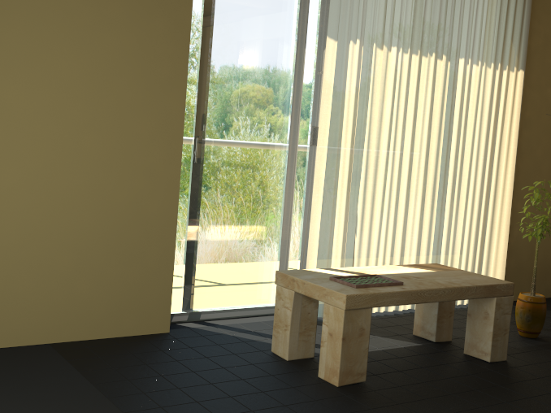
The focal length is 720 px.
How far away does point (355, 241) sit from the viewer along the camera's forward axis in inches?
171

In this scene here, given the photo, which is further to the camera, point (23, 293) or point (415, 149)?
point (415, 149)

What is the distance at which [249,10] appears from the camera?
395cm

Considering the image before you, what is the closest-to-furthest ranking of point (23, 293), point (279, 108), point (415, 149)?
point (23, 293)
point (279, 108)
point (415, 149)

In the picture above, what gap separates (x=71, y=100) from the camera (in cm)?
326

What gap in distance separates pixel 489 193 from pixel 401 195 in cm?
82

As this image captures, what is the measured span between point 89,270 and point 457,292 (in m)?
1.75

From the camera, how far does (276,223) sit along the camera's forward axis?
4.24 m

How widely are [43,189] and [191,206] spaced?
898 mm

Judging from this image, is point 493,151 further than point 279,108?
Yes

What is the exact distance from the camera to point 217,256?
159 inches

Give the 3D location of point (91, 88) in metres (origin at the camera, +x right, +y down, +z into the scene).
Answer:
(-0.86, -0.55, 3.31)

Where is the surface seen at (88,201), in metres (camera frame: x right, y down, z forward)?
(-0.89, -0.02, 3.37)

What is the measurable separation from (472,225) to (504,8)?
1.45 meters

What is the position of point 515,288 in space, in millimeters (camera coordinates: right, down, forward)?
(1711, 580, 5327)

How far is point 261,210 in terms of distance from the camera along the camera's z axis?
13.7 feet

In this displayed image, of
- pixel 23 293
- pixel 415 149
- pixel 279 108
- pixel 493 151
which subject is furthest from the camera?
pixel 493 151

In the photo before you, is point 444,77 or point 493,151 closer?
point 444,77

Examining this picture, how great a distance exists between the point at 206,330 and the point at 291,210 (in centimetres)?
90

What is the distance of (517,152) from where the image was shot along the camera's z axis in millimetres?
5157

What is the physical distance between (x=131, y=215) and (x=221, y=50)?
105cm

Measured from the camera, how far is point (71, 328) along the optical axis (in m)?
3.40

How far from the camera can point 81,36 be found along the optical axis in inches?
128
